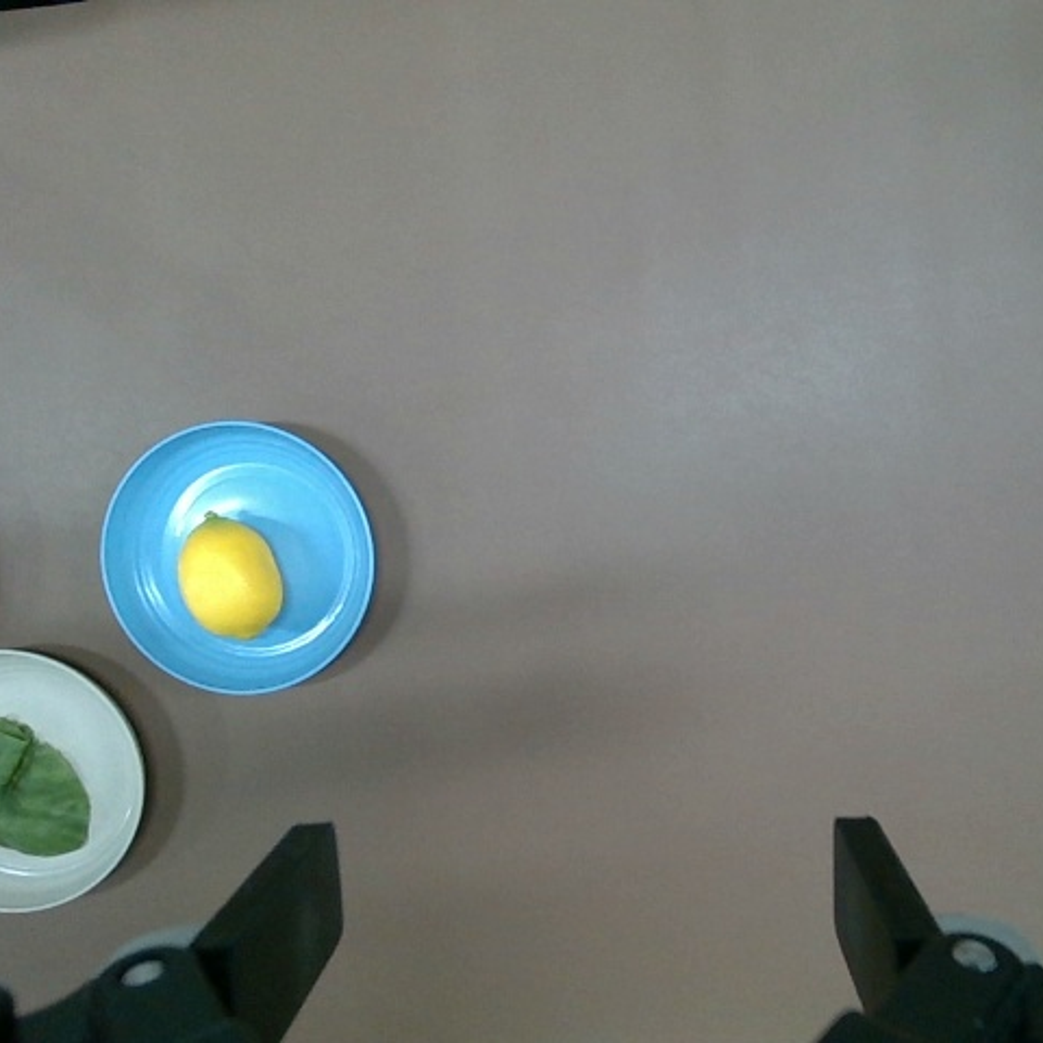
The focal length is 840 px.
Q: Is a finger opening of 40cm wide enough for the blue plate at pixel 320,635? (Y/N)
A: Y
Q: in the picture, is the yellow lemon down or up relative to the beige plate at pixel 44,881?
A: up
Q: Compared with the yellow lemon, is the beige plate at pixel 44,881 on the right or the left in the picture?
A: left
